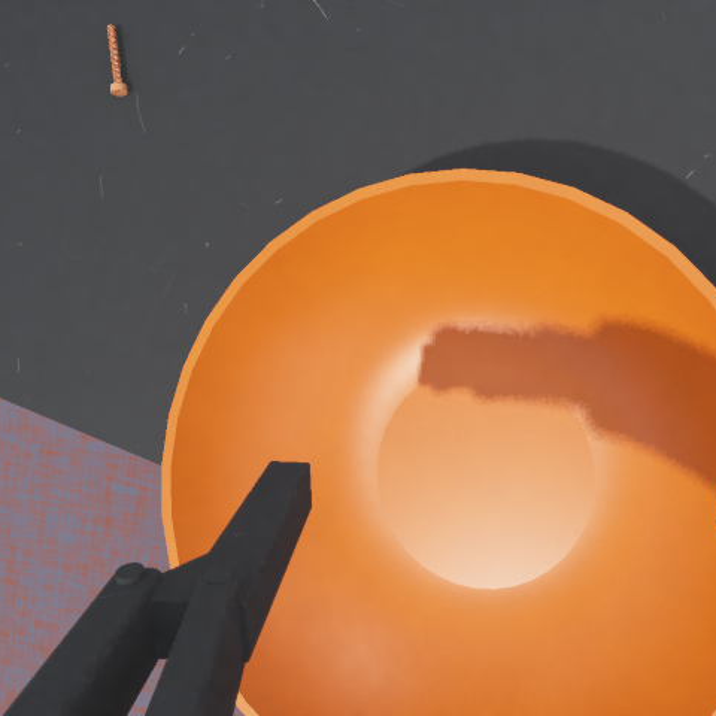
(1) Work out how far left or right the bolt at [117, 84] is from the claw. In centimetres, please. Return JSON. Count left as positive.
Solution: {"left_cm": 13.8}
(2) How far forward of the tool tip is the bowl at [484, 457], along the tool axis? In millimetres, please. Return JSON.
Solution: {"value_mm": 55}
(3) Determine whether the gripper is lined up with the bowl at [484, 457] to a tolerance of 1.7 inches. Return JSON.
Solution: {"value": true}
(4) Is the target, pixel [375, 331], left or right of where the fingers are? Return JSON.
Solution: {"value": "left"}
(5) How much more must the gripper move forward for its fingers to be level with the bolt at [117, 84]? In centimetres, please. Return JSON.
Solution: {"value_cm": 13.1}
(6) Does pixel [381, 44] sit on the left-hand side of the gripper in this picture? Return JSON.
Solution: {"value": true}
